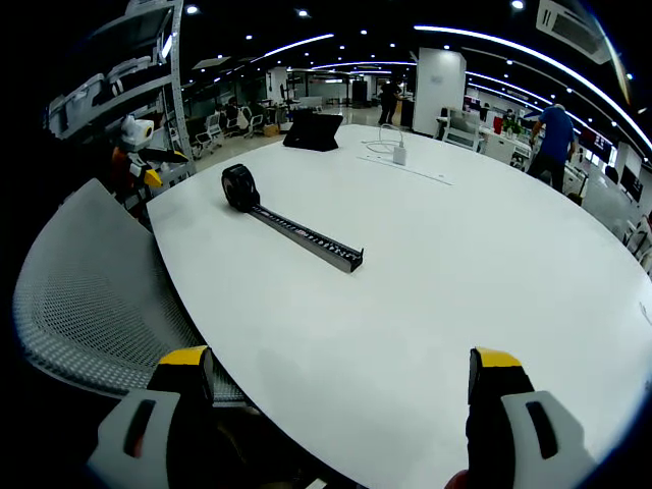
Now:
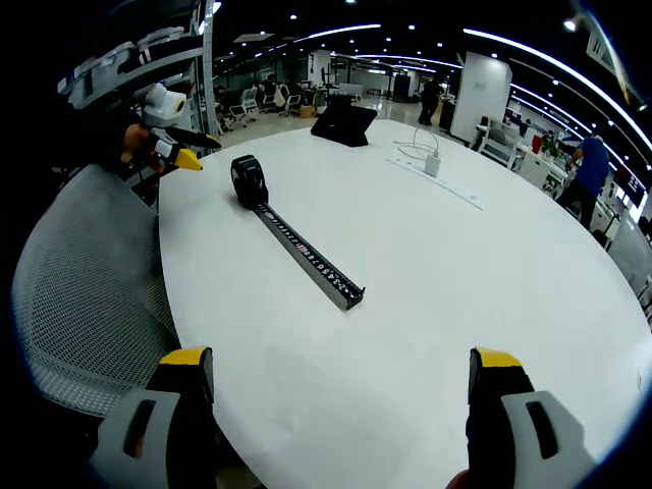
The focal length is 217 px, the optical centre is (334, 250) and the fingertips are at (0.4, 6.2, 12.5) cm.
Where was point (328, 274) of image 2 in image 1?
[329, 247]
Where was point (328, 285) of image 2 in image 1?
[330, 255]
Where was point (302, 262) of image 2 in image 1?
[302, 242]
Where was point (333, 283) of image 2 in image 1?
[335, 252]
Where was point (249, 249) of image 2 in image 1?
[248, 244]
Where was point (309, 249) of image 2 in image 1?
[307, 231]
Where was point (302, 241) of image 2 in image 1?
[299, 227]
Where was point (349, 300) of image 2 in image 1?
[352, 262]
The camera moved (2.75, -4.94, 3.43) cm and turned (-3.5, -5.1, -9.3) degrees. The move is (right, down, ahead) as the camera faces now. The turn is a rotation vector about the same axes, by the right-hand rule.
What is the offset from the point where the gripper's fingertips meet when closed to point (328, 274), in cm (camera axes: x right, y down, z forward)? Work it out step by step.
Match in image 1: (329, 247)
Lens distortion: small
Without the rotation = (329, 247) rotated by (3.5, 5.1, 9.3) degrees = (350, 235)
Shift in y = 235 - 274 = -39 px
Pixels from centre = 235 - 250 = -15 px
Depth = (focal length · move down - pixels from centre · move ahead) / shift = (217 · (-4.94) - (-15) · 3.43) / (-39) = (-1071.98 - (-51.45)) / (-39) = -1020.53 / (-39) = 26.2 cm
Right of the camera = (x - centre x) · depth / focal length = (328 - 334) · 26.2 / 217 = -0.7 cm
Down from the camera = (y - centre y) · depth / focal length = (274 - 250) · 26.2 / 217 = 2.9 cm
Offset = (right, down, depth) - fingertips = (-0.7, 2.9, 26.2) - (0.4, 6.2, 12.5) = (-1.1, -3.3, 13.7) cm
Between the fingers? no
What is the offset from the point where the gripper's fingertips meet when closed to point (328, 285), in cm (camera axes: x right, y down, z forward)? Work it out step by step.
Match in image 1: (330, 255)
Lens distortion: small
Without the rotation = (330, 255) rotated by (3.5, 5.1, 9.3) degrees = (350, 243)
Shift in y = 243 - 285 = -42 px
Pixels from centre = 243 - 250 = -7 px
Depth = (focal length · move down - pixels from centre · move ahead) / shift = (217 · (-4.94) - (-7) · 3.43) / (-42) = (-1071.98 - (-24.01)) / (-42) = -1047.97 / (-42) = 25.0 cm
Right of the camera = (x - centre x) · depth / focal length = (328 - 334) · 25.0 / 217 = -0.7 cm
Down from the camera = (y - centre y) · depth / focal length = (285 - 250) · 25.0 / 217 = 4.0 cm
Offset = (right, down, depth) - fingertips = (-0.7, 4.0, 25.0) - (0.4, 6.2, 12.5) = (-1.1, -2.2, 12.5) cm
Between the fingers? no
